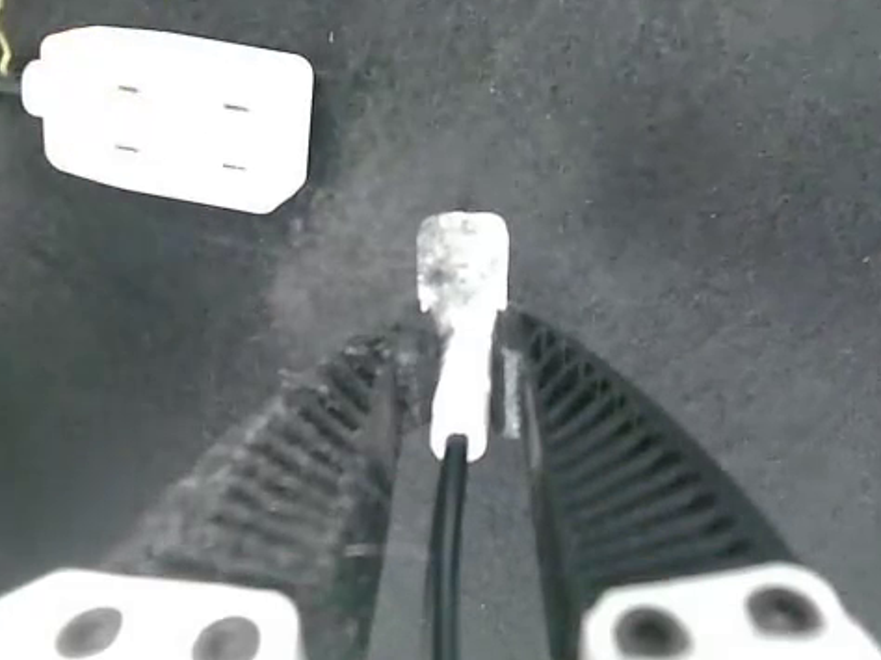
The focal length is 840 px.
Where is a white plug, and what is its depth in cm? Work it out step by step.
Location: (158, 112)
Edge pixels: (152, 193), (180, 35)
Span in pixels = √((180 − 152)² + (193 − 35)²) = 160 px
True span ≈ 3.3 cm
Distance from the camera = focal length × true span ÷ span in pixels = 840 × 3.3 ÷ 160 = 17.3 cm
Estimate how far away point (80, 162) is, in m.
0.17
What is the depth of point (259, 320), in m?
0.20
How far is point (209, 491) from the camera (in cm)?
9.1
